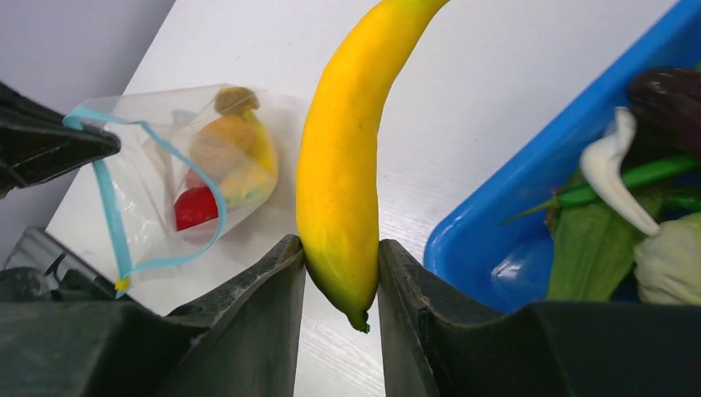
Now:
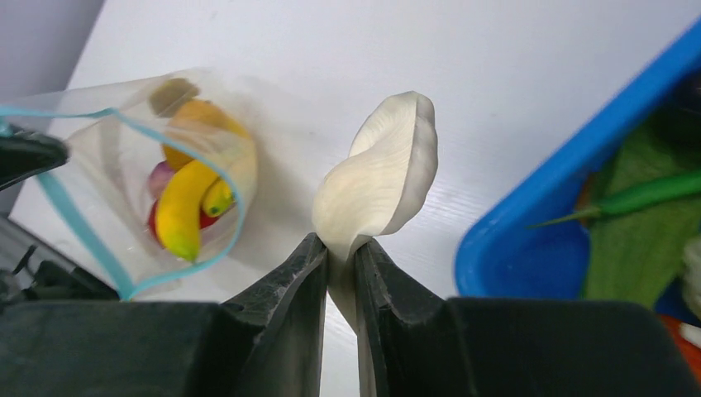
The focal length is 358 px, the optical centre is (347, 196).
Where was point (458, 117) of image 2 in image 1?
[444, 142]
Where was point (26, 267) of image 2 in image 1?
[54, 273]
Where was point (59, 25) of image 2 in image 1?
[108, 66]
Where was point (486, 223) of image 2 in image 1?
[451, 220]
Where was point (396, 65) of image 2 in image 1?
[391, 98]
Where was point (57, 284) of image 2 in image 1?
[80, 289]
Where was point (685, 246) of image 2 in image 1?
[634, 246]
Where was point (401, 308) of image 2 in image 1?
on the gripper
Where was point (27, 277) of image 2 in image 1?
[54, 282]
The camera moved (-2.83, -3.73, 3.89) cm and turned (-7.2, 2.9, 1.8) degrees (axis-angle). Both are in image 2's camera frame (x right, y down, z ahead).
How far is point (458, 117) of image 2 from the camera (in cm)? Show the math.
Same point in image 1: (444, 142)
Lens distortion: small
Without the rotation = (444, 142) rotated by (7.2, -2.9, -1.8) degrees = (425, 93)
Parallax in x = 425 − 458 = -33 px
Pixels from centre = 425 − 347 = 78 px
Depth = (focal length × move right − pixels from centre × move ahead) / parallax = (358 × (-2.83) − 78 × 3.89) / (-33) = (-1013.14 − 303.42) / (-33) = -1316.56 / (-33) = 39.9 cm
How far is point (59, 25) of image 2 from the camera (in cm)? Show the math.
Same point in image 1: (108, 66)
Lens distortion: small
Without the rotation = (108, 66) rotated by (7.2, -2.9, -1.8) degrees = (61, 15)
Parallax in y = 15 − 25 = -10 px
Pixels from centre = 15 − 196 = -181 px
Depth = (focal length × move down − pixels from centre × move ahead) / parallax = (358 × (-3.73) − (-181) × 3.89) / (-10) = (-1335.34 − (-704.09)) / (-10) = -631.25 / (-10) = 63.1 cm
